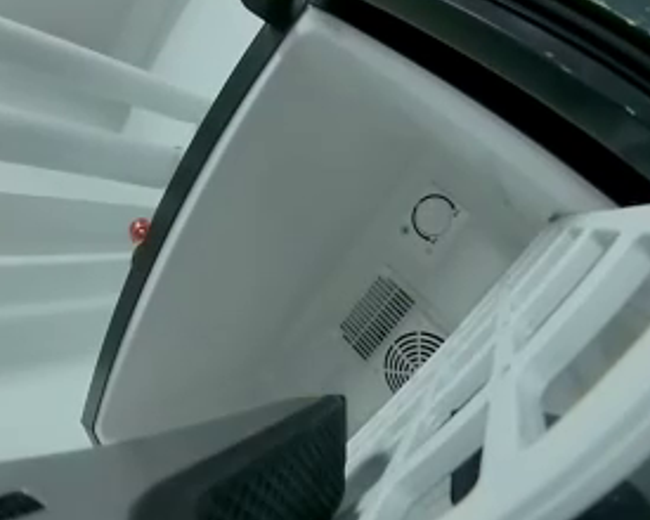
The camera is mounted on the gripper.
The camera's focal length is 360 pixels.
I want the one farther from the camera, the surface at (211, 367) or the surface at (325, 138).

the surface at (211, 367)

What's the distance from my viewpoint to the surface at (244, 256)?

25.1 cm

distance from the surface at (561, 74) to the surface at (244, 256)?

22.0 cm

